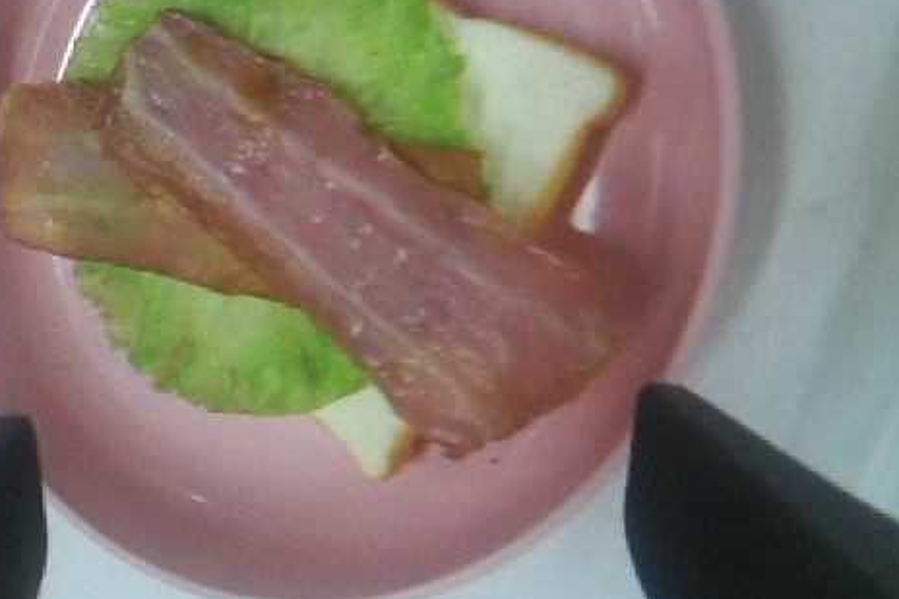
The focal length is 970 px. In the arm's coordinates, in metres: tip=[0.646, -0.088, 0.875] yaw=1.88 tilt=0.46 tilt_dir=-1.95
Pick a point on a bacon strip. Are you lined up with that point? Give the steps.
Bacon strip: at (477, 326)
Where the gripper would land: (459, 332)
Offset right in the picture ~ 0.003 m
Offset up in the picture ~ 0.001 m
Picture right, in the arm's axes = (cos(yaw), sin(yaw)) = (cos(1.88), sin(1.88)) = (-0.304, 0.953)
Picture up, in the arm's axes = (-sin(yaw), cos(yaw)) = (-0.953, -0.304)
Move = offset right * picture right + offset up * picture up = 0.003 * (-0.304, 0.953) + 0.001 * (-0.953, -0.304) = (-0.002, 0.003) m
Target = tip + move = (0.646, -0.088) + (-0.002, 0.003) = (0.644, -0.085) m
Distance to move = sqrt((-0.002)**2 + 0.003**2) = 0.004 m
Lined up (within 0.02 m)? 0.004 < 0.02, so yes
